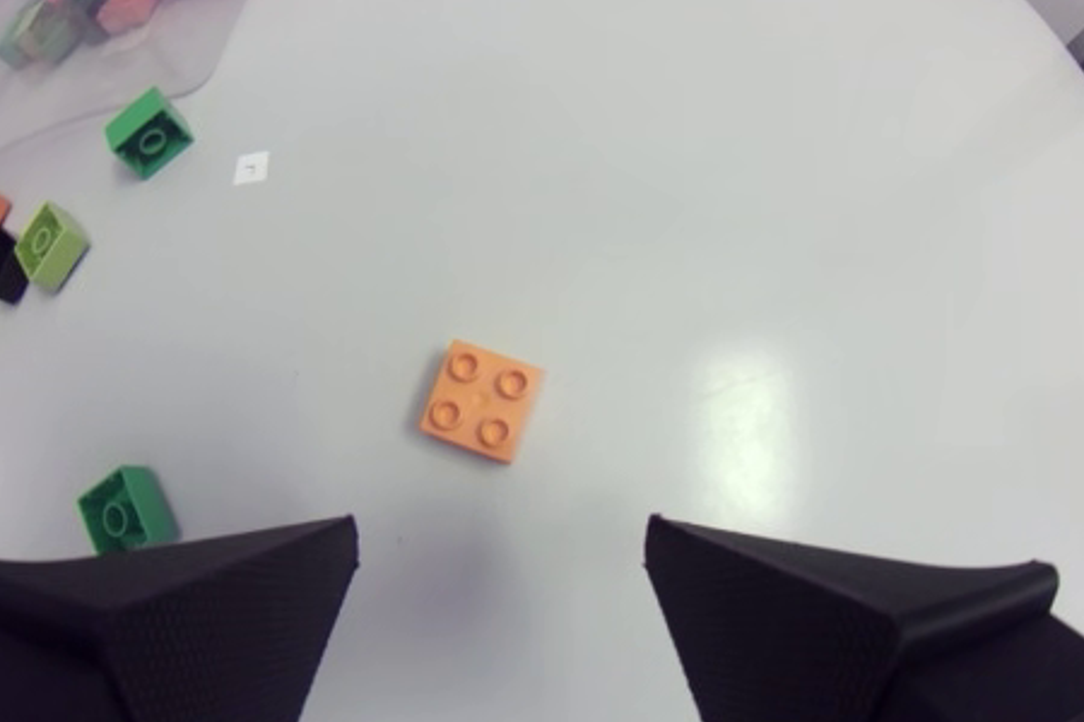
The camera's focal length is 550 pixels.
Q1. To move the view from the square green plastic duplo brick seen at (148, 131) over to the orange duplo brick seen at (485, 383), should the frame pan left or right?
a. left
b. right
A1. b

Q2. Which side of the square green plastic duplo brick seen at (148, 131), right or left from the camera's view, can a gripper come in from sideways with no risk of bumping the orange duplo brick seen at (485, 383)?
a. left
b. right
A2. a

